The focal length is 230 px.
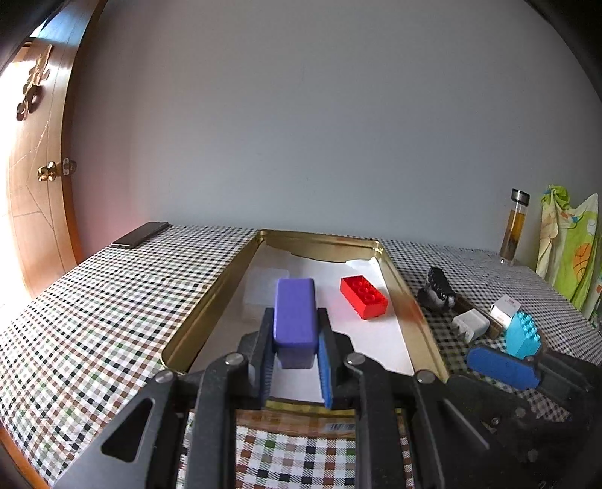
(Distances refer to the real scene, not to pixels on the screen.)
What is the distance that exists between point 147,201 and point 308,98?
488 mm

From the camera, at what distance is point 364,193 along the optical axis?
49.1 cm

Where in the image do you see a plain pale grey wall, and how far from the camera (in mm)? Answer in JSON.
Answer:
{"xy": [320, 113], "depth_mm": 427}

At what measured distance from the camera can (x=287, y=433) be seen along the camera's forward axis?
0.399ft

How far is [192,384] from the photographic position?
6.8 cm

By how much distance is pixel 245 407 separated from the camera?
6.5cm

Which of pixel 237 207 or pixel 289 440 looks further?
pixel 237 207

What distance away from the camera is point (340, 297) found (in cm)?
27.7

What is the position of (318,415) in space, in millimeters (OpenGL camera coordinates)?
(13, -85, -101)

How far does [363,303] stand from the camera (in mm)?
228

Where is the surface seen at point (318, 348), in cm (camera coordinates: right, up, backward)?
(1.0, -3.9, -9.2)

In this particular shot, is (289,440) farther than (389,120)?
No

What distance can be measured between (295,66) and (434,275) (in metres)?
0.501

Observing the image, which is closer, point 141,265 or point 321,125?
point 141,265

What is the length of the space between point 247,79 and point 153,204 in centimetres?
39.9

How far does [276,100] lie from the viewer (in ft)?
1.377

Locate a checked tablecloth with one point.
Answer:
(94,301)

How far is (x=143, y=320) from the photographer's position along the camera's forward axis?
0.208 meters

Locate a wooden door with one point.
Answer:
(38, 181)

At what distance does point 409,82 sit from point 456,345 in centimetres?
54.5
